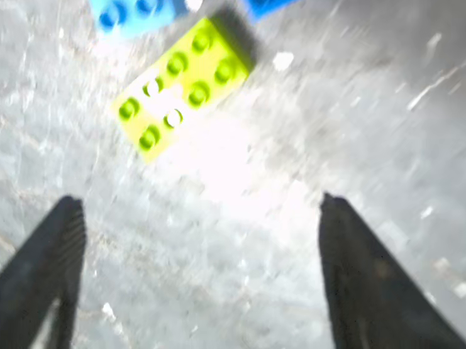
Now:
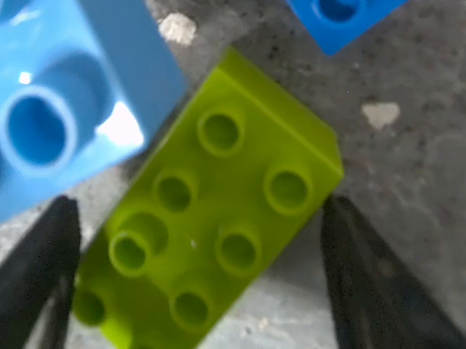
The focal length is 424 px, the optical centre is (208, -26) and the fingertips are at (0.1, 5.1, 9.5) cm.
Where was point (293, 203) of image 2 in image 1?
[229, 80]
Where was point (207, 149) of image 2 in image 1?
[196, 49]
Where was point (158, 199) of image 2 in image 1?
[165, 70]
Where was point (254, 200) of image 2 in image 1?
[213, 77]
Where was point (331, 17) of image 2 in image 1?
[255, 3]
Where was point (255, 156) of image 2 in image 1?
[216, 58]
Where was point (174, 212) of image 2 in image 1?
[171, 77]
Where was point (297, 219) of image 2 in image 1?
[230, 88]
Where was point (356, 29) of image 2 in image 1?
[265, 11]
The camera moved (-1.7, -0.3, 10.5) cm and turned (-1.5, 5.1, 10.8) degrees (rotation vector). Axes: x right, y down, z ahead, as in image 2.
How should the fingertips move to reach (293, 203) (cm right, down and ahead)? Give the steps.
In image 1: (229, 80)
Lens distortion: small
With the camera's turn undone = (229, 80) rotated by (1.5, -5.1, -10.8) degrees = (210, 66)
Disparity in y = 66 - 203 = -137 px
Pixels from centre = 66 - (-26) = 92 px
Depth = (focal length * move down - pixels from centre * move ahead) / disparity = (424 * (-0.3) - 92 * 10.5) / (-137) = (-127.2 - 966) / (-137) = -1093.2 / (-137) = 8.0 cm
Right of the camera ≈ 1.6 cm
Down from the camera ≈ 4.0 cm
From the fingertips = (right, down, depth) - fingertips = (1.6, 4.0, 8.0) - (0.1, 5.1, 9.5) = (1.5, -1.1, -1.5) cm
Between the fingers? maybe
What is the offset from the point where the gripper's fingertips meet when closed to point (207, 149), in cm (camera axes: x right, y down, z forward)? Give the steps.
In image 1: (196, 49)
Lens distortion: small
With the camera's turn undone = (196, 49) rotated by (1.5, -5.1, -10.8) degrees = (172, 42)
Disparity in y = 42 - 149 = -107 px
Pixels from centre = 42 - (-26) = 68 px
Depth = (focal length * move down - pixels from centre * move ahead) / disparity = (424 * (-0.3) - 68 * 10.5) / (-107) = (-127.2 - 714) / (-107) = -841.2 / (-107) = 7.9 cm
Right of the camera ≈ 0.0 cm
Down from the camera ≈ 3.0 cm
From the fingertips = (right, down, depth) - fingertips = (0.0, 3.0, 7.9) - (0.1, 5.1, 9.5) = (-0.1, -2.1, -1.6) cm
Between the fingers? no
